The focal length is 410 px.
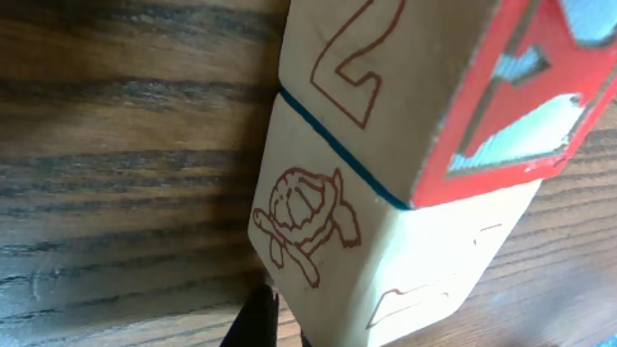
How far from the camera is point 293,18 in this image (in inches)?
2.20

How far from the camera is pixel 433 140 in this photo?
4.3 cm

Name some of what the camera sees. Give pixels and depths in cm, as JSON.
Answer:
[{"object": "turtle drawing", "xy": [302, 220], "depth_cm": 6.3}, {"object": "pale wooden block", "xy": [386, 43], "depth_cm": 4.5}]

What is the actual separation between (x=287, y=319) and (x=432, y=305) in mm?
50

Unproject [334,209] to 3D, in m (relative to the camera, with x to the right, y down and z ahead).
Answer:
(0.003, 0.005, 0.056)

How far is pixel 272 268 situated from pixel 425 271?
0.085 ft

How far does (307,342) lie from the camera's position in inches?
2.70

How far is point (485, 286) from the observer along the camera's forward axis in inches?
6.97

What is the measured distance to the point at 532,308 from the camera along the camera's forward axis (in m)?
0.244

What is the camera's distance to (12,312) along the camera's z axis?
0.063 m

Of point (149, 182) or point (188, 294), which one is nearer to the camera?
point (149, 182)

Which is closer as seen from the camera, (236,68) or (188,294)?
(236,68)

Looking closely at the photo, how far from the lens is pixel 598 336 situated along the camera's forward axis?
0.496 metres

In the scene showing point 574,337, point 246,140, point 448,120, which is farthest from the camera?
point 574,337

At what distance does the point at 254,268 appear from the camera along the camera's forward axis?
0.291ft

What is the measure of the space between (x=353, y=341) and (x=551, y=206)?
12.7cm

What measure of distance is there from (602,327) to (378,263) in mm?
537

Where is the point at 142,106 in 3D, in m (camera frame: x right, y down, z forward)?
(-0.022, -0.009, 0.054)
